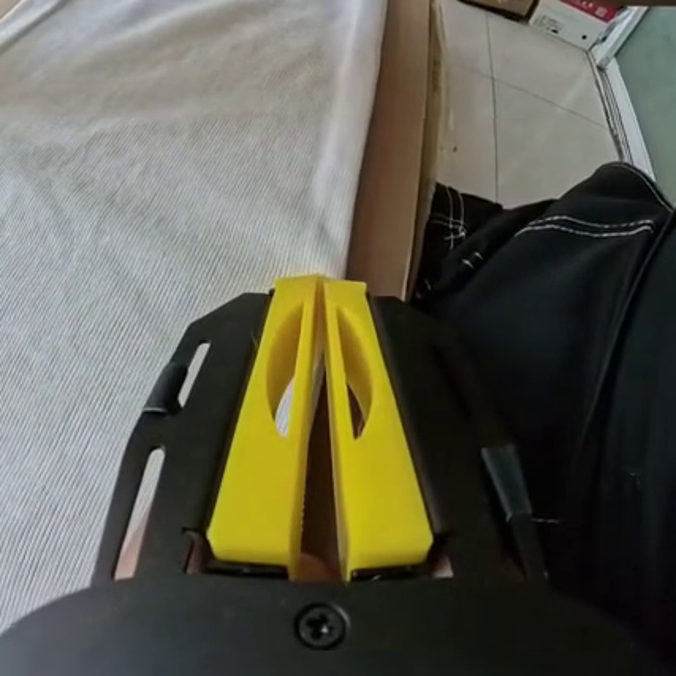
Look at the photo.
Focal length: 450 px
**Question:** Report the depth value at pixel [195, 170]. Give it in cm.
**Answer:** 25.8

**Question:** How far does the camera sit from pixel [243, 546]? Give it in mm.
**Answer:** 65

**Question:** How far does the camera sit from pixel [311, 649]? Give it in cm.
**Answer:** 4.9

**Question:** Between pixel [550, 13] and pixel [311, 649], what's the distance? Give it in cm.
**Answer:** 244.1

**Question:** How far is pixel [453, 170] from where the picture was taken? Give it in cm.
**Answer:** 136.1

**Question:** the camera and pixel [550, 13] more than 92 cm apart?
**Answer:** yes

